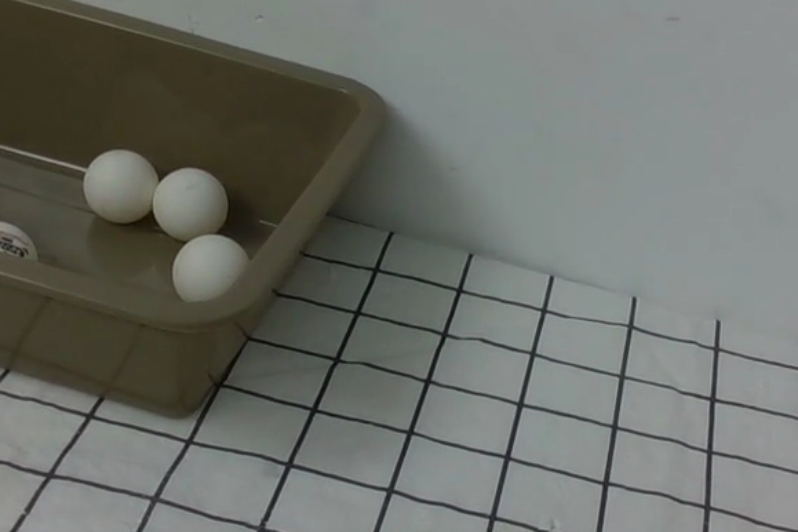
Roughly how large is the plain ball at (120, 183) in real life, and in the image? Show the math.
Actual span: about 4.0 cm
Endpoints: (109, 221), (130, 151)
Span in pixels = sqrt((130 - 109)^2 + (221 - 151)^2) = 73 px
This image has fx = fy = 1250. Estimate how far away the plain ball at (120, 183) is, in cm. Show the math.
Depth = focal length * actual span / span in pixels = 1250 * 4.0 / 73 = 68.5 cm
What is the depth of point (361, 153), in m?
0.632
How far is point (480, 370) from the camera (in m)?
0.649
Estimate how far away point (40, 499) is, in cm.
54.3
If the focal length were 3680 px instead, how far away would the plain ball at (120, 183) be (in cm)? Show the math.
Depth = focal length * actual span / span in pixels = 3680 * 4.0 / 73 = 201.6 cm
